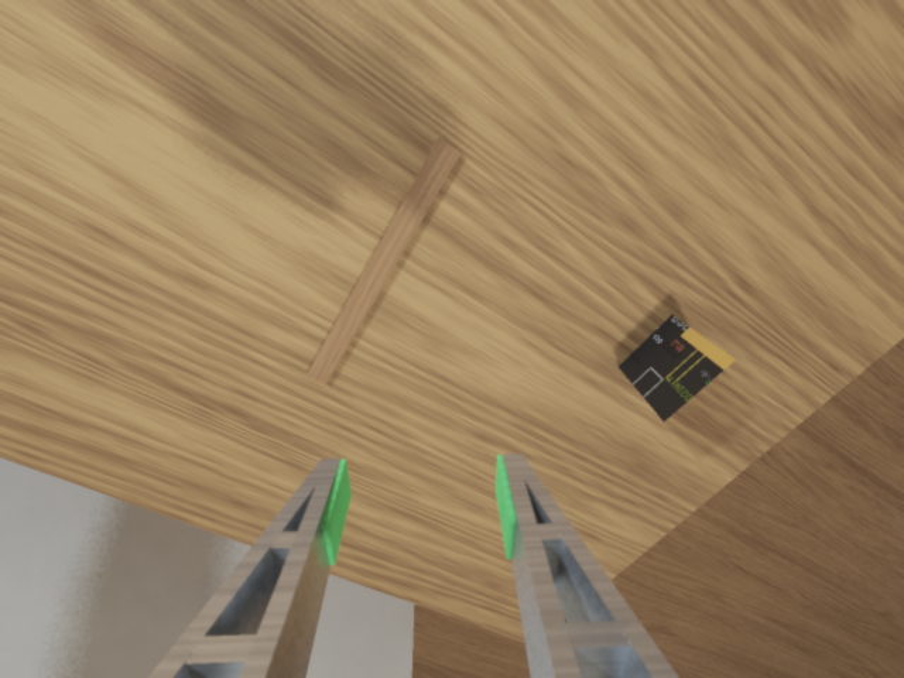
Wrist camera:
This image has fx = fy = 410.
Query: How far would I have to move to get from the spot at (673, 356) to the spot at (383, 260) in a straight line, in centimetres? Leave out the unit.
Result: 17.7
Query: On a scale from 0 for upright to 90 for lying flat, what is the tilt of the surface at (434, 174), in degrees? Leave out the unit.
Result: 90
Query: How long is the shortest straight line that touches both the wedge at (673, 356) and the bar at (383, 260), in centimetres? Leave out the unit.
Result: 16.0
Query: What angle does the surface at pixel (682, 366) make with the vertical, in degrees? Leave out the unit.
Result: 0
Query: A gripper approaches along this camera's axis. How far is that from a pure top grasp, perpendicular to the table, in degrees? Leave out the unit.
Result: 26
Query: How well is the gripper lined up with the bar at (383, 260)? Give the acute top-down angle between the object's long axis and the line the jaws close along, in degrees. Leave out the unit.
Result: 57
